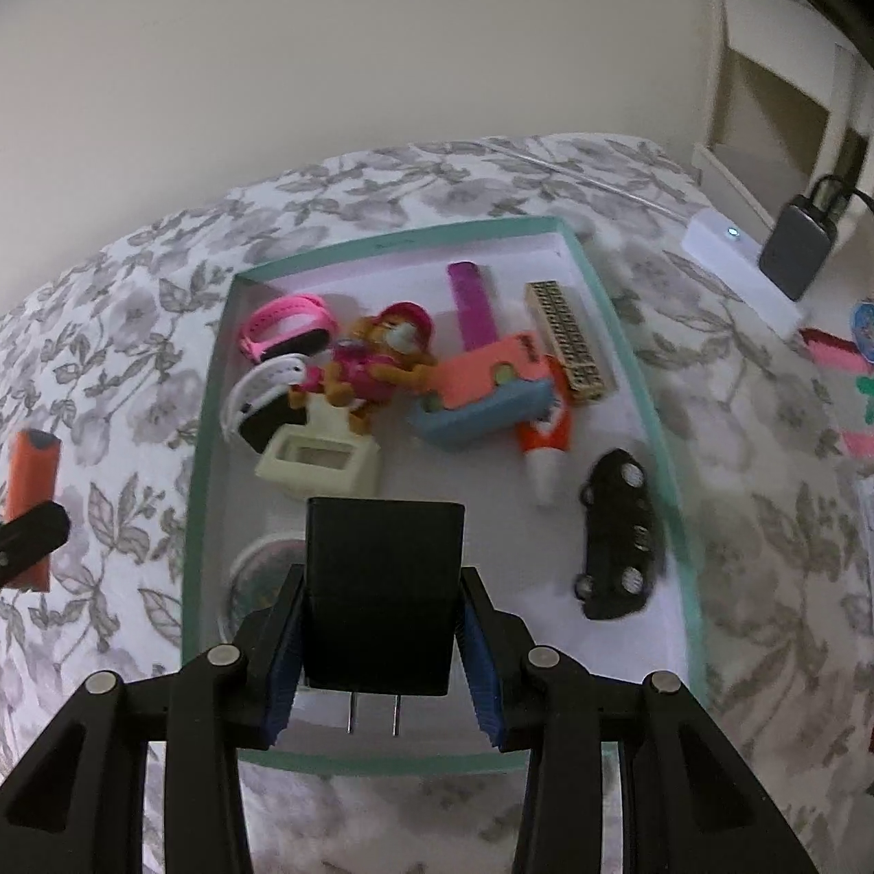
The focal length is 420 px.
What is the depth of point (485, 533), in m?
0.193
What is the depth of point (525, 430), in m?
0.190
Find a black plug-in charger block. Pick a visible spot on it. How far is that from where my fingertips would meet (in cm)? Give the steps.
Where the fingertips would meet: pixel (381, 582), depth ≈ 12.9 cm
Black plug-in charger block: pixel (384, 562), depth ≈ 10.5 cm
Ahead = object depth − fingertip depth = 10.5 − 12.9 = -2.4 cm
Right of the fingertips ≈ 0.1 cm
Down from the fingertips ≈ -1.2 cm
Total distance = √(ahead² + right² + down²) = √((-2.4)² + 0.1² + (-1.2)²) = 2.7 cm
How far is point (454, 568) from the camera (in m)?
0.104
